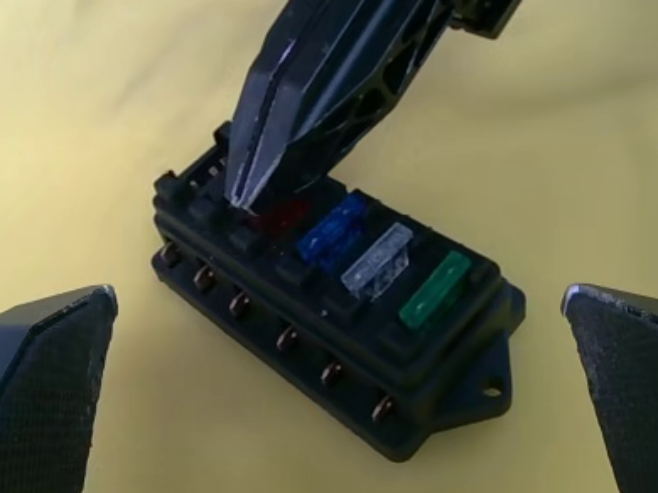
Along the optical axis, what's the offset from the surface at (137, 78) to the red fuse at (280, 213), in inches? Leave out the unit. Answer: -4.1
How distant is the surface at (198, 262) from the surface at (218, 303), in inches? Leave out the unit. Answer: 0.5
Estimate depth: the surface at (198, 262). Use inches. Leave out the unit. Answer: 6.9
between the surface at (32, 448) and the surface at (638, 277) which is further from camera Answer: surface at (638, 277)
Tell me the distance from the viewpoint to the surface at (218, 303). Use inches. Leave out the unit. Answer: 6.8
